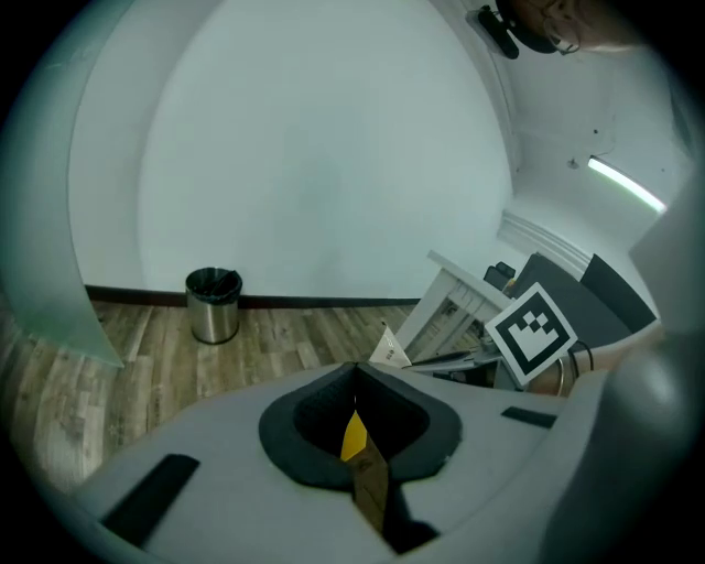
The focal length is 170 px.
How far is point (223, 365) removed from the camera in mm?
576

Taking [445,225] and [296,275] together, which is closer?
[296,275]

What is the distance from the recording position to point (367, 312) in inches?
60.02

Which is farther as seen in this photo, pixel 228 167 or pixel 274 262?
pixel 274 262

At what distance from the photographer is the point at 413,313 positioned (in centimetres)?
43.7

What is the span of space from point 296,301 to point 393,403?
3.687 feet

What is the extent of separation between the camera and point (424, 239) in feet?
4.953

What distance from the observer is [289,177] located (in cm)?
68.9

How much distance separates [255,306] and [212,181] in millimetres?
728

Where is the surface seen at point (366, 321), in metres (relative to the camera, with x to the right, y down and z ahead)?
(0.105, 0.345, 1.399)

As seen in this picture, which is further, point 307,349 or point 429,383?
point 307,349

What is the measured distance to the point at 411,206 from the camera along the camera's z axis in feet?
3.899

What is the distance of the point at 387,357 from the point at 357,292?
1189mm

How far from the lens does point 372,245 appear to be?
1.210 m

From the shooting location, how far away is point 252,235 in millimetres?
742

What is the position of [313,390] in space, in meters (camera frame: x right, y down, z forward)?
(-0.019, 0.052, 0.070)

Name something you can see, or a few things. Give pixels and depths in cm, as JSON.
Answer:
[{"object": "black liner", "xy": [209, 283], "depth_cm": 64.4}]

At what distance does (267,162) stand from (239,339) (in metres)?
0.866
